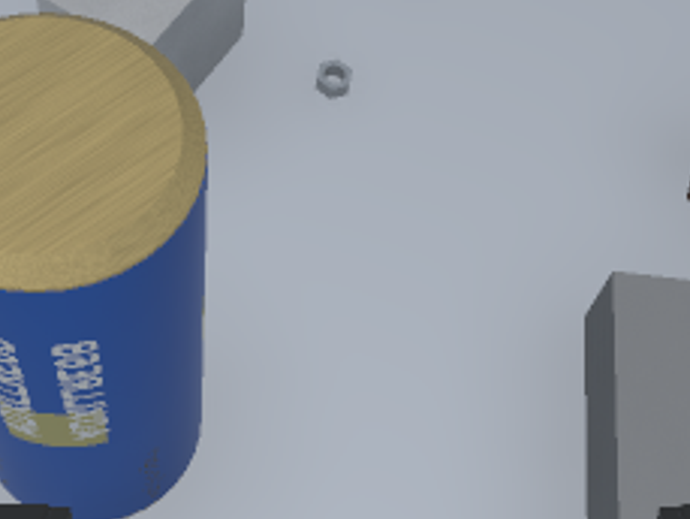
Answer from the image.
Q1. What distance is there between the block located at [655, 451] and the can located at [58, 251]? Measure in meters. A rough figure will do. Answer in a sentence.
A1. The block located at [655, 451] and the can located at [58, 251] sit about 0.17 meters from each other.

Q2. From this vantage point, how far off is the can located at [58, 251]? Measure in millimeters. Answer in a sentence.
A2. Along the camera's viewing axis, the can located at [58, 251] is 200 millimeters out.

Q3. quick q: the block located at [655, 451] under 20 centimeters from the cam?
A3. no

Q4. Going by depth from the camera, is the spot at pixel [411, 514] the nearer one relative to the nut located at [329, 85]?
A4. yes

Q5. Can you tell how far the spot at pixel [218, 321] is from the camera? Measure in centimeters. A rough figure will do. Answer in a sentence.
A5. The spot at pixel [218, 321] lies at roughly 34 centimeters from the camera.

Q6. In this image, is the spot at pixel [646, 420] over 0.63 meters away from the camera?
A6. no

